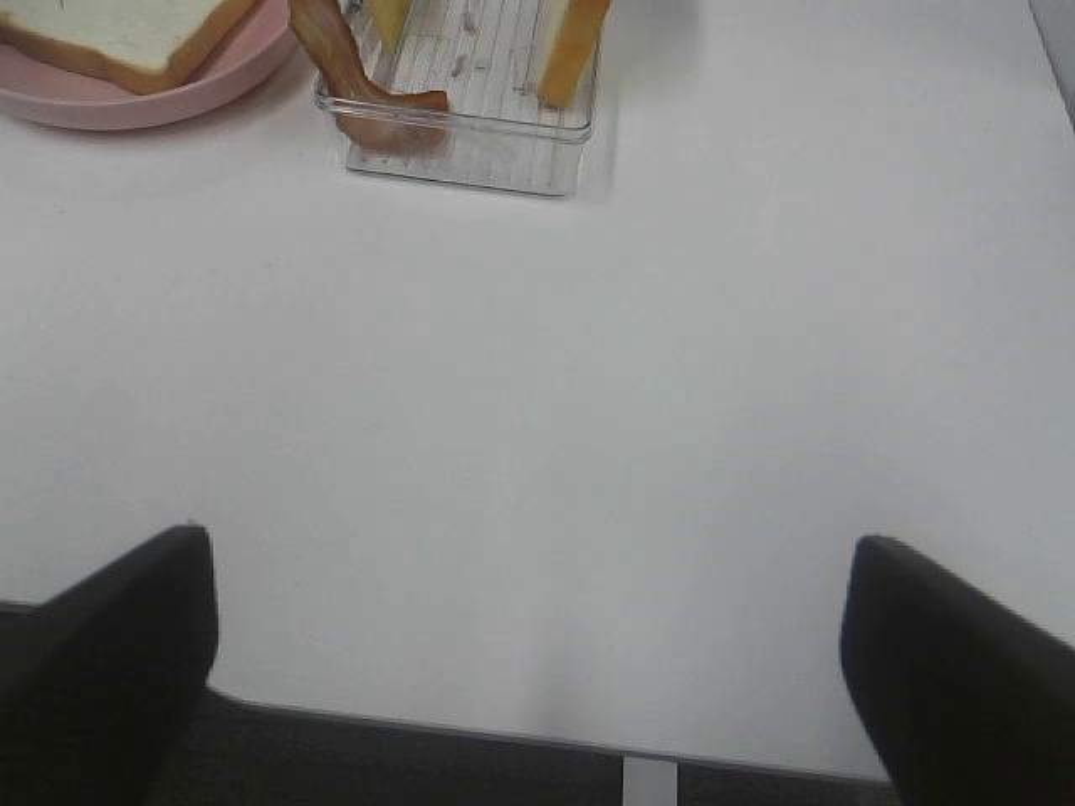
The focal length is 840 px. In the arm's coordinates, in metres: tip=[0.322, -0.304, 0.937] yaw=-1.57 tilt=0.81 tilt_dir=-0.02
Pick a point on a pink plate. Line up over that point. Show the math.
Pink plate: pixel (42, 93)
Where the gripper would land: (512, 700)
Gap right in the image ≈ -0.242 m
Gap up in the image ≈ 0.294 m
Image right, in the arm's axes = (cos(yaw), sin(yaw)) = (cos(-1.57), sin(-1.57)) = (0.001, -1.000)
Image up, in the arm's axes = (-sin(yaw), cos(yaw)) = (1.000, 0.001)
Move = gap right × image right + gap up × image up = -0.242 × (0.001, -1.000) + 0.294 × (1.000, 0.001) = (0.294, 0.242) m
Goal = tip + move = (0.322, -0.304) + (0.294, 0.242) = (0.616, -0.062) m
Length of the move = √(0.294² + 0.242²) = 0.381 m
Lined up before the move (within 0.02 m)? 0.381 ≥ 0.02, so no
